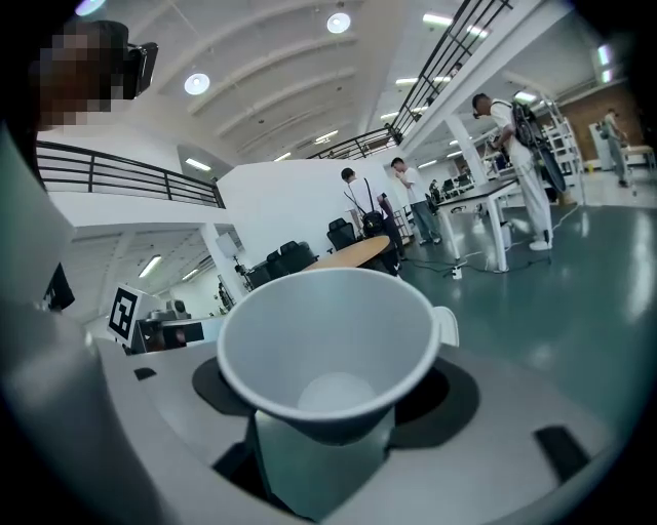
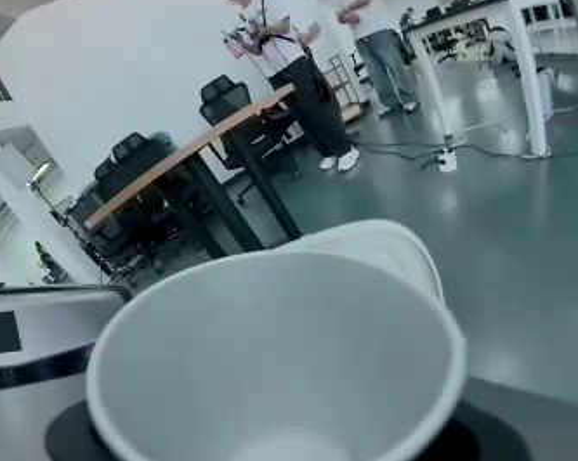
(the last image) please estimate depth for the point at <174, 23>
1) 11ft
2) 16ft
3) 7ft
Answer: 3
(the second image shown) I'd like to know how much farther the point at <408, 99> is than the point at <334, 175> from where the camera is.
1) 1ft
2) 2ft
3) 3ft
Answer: 1
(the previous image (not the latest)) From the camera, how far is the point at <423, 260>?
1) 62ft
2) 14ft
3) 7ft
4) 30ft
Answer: 3
